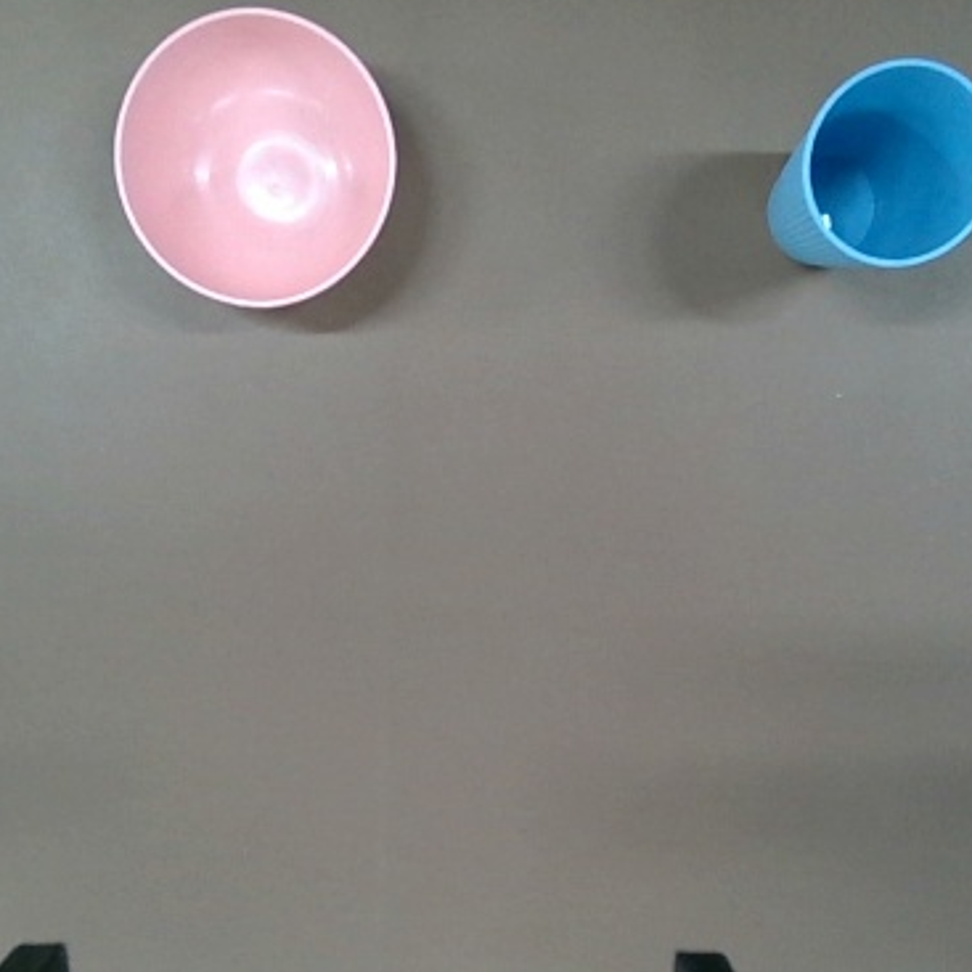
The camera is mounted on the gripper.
Judging by the photo, is the pink bowl at column 258, row 133 more to the left or more to the right than the blue cup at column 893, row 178? -> left
Is a finger opening of 3 inches too small for the pink bowl at column 258, row 133? -> yes
